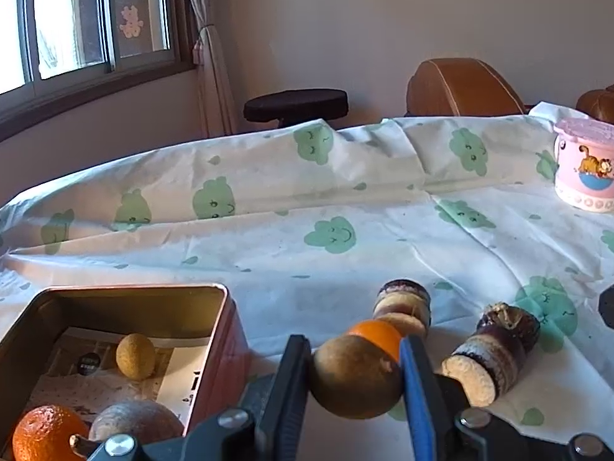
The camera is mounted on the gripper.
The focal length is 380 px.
<question>In a top-to-bottom list of what's in the photo, would the pink cartoon cup be placed after the small round brown fruit at pixel (356, 382)?</question>
<answer>no</answer>
<question>If a divider were set up midway between the tangerine at pixel (387, 334) and the pink cartoon cup, which compartment would the tangerine at pixel (387, 334) end up in, from the camera's view: right or left?</question>
<answer>left</answer>
<question>If a depth map placed the pink cartoon cup at the distance where the small round brown fruit at pixel (356, 382) really is, would the mapped distance for the pink cartoon cup be too low or too high?</question>
<answer>too low</answer>
<question>Which side of the pink cartoon cup, right or left from the camera's view, can a gripper come in from sideways with no risk of bumping the tangerine at pixel (387, 334)?</question>
<answer>right</answer>
<question>Rebuilding this photo as paper cutout layers, should the small round brown fruit at pixel (356, 382) be placed in front of the tangerine at pixel (387, 334)?</question>
<answer>yes</answer>
<question>With a depth crop keeping only points closer than some threshold, which of the pink cartoon cup or the tangerine at pixel (387, 334) could be kept while the other is removed?</question>
<answer>the tangerine</answer>
